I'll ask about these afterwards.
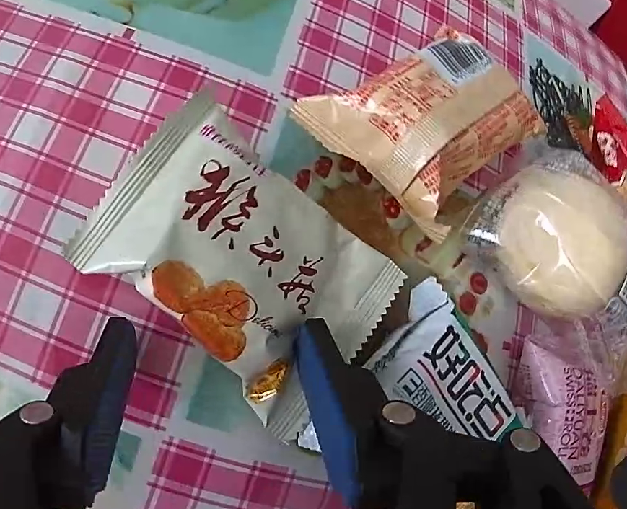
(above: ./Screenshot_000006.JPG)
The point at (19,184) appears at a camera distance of 0.116 m.
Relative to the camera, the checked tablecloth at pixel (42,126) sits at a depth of 0.123 m.
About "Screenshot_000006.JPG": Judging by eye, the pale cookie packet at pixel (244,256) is 0.119 m from the camera.
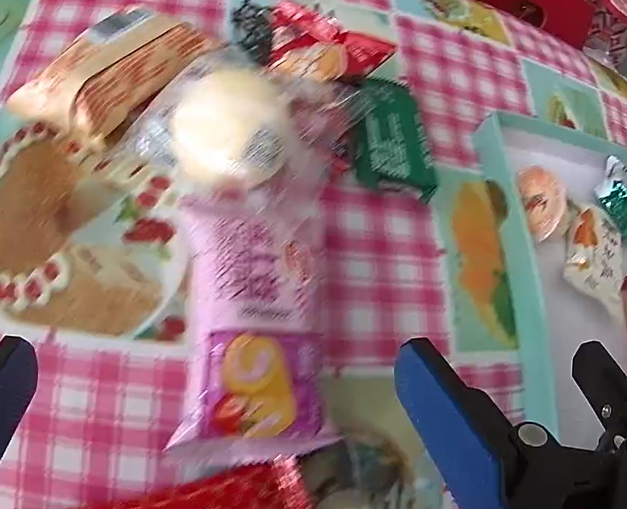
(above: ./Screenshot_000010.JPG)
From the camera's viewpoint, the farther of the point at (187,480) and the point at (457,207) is the point at (457,207).
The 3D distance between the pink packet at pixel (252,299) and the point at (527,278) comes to 0.159 m.
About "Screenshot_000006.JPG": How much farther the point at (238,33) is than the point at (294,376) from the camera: 0.035 m.
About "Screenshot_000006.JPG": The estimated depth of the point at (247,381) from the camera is 0.118 m.
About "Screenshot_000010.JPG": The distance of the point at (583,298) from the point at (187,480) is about 0.264 m.
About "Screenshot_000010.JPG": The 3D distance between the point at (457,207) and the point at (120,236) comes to 0.192 m.
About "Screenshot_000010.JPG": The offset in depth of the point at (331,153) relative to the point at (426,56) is -0.105 m.
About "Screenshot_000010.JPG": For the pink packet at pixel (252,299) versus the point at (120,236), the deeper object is the point at (120,236).
